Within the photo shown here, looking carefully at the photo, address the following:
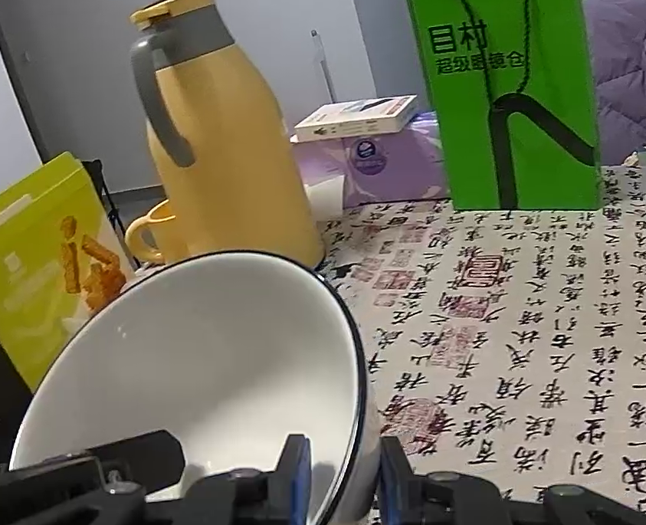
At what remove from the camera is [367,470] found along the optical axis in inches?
4.43

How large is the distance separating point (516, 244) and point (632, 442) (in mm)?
286

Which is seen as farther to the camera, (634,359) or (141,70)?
(141,70)

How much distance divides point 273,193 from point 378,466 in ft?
1.543

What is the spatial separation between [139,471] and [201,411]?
0.030 metres

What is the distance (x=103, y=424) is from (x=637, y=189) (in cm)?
64.2

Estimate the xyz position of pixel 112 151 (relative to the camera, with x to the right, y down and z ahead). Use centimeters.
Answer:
(-152.5, -82.6, 389.5)

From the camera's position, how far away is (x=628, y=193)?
0.602 m

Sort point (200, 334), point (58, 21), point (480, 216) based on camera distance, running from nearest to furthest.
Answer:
point (200, 334) → point (480, 216) → point (58, 21)

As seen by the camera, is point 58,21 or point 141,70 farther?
point 58,21

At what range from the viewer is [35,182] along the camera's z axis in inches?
22.21

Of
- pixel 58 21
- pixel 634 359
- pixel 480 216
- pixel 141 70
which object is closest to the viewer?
pixel 634 359

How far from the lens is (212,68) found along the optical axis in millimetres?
517

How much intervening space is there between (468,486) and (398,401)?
0.322 meters

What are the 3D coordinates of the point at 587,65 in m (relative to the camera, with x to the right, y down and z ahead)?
(0.270, -0.209, 0.520)

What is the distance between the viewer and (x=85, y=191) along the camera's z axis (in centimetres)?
62.4

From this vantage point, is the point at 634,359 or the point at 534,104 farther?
the point at 534,104

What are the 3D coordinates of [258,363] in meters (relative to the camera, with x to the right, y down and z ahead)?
(-0.020, 0.030, 0.170)

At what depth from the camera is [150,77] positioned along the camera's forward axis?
466 mm

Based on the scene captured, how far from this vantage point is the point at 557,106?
0.553 meters

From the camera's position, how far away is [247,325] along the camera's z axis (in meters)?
0.168

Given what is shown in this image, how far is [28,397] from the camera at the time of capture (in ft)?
1.659

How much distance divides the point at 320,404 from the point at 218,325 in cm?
4.1
